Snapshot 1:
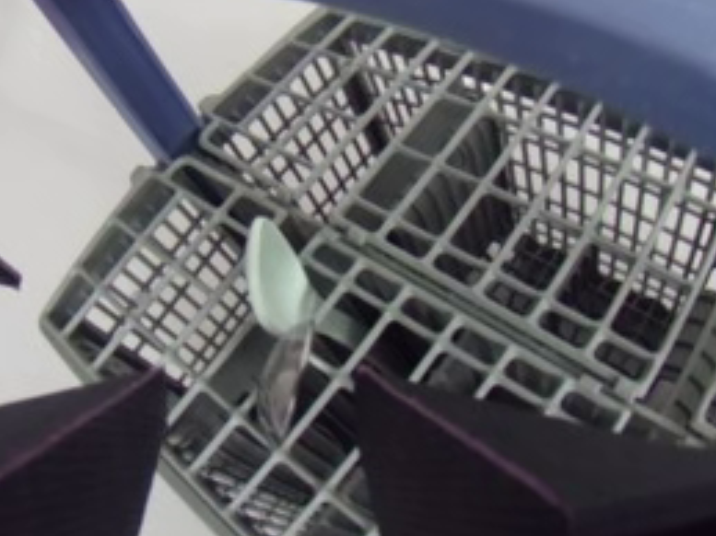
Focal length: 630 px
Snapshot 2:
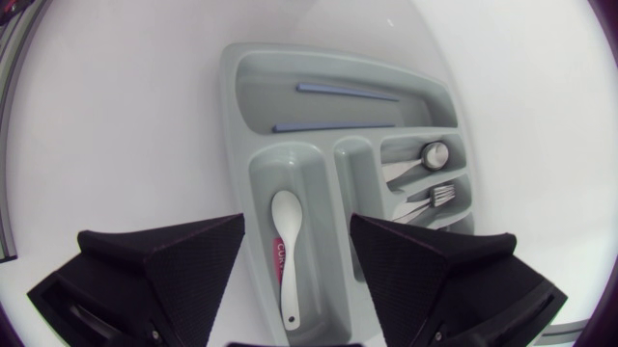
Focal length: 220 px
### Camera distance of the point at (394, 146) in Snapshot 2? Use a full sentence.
The estimated depth of the point at (394, 146) in Snapshot 2 from the camera is 26.3 cm.

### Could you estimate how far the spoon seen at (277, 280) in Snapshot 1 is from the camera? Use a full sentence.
The range from the camera to the spoon seen at (277, 280) in Snapshot 1 is 13.3 cm.

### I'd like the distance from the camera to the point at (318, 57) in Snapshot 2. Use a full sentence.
Along the camera's viewing axis, the point at (318, 57) in Snapshot 2 is 18.5 cm out.

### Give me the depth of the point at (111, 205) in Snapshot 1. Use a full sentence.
From the lens, the point at (111, 205) in Snapshot 1 is about 37.2 cm away.

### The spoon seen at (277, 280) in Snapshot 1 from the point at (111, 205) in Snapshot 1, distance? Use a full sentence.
In the real scene, the spoon seen at (277, 280) in Snapshot 1 and the point at (111, 205) in Snapshot 1 are separated by 27.8 cm, point to point.

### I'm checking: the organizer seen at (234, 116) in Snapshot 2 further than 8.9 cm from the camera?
yes

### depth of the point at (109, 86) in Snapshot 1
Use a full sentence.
The z-distance from the camera to the point at (109, 86) in Snapshot 1 is 15.3 cm.

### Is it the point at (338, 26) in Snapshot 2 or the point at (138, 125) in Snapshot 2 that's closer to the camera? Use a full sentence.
Depth-wise, of the point at (338, 26) in Snapshot 2 and the point at (138, 125) in Snapshot 2, the nearer is the point at (138, 125) in Snapshot 2.

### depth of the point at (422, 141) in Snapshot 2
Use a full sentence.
Along the camera's viewing axis, the point at (422, 141) in Snapshot 2 is 28.1 cm out.

